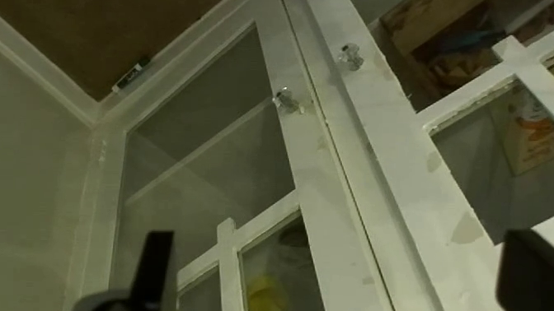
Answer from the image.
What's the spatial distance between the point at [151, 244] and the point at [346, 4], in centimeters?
81.7

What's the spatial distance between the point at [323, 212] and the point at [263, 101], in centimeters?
38.1

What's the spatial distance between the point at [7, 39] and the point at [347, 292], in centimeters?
100.3

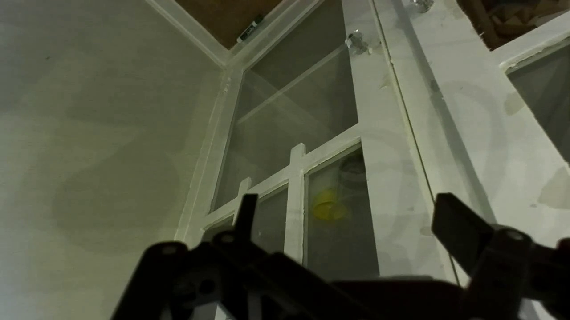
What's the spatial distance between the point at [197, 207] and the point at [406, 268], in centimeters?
51.3

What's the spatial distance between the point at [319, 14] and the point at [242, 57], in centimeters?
32.1

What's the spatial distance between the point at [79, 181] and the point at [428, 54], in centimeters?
60.2

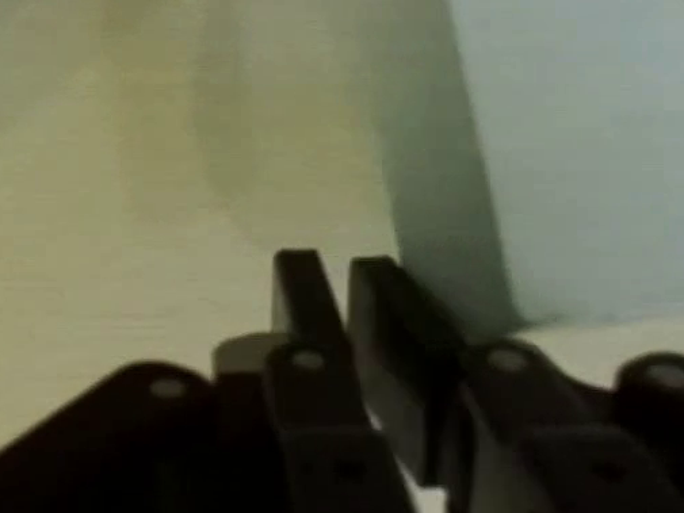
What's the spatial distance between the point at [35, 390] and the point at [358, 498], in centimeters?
33.8

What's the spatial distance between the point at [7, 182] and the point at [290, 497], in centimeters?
35.9

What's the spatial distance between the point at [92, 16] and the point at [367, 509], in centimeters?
38.5

